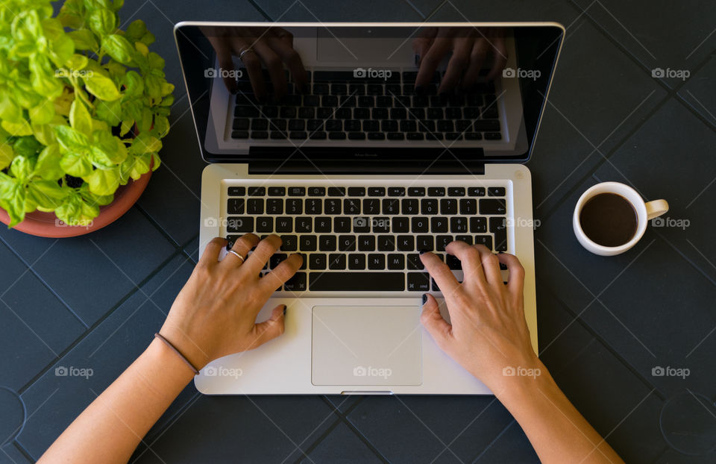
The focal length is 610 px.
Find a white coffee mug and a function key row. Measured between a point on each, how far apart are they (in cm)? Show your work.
White coffee mug: pixel (636, 204), depth: about 57.4 cm
Function key row: pixel (363, 191), depth: about 59.3 cm
Difference across the image: about 25.7 cm
Depth difference = 59.3 - 57.4 = 1.9 cm
Distance = sqrt(difference across the image^2 + depth difference^2) = sqrt(25.7^2 + 1.9^2) = 25.8 cm
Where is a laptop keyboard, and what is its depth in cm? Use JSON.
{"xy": [368, 230], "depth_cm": 58.7}
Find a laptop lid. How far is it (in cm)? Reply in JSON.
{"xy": [368, 94], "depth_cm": 54.7}
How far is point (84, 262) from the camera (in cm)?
59.8
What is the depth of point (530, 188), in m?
0.60
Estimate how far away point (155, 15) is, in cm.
63.8
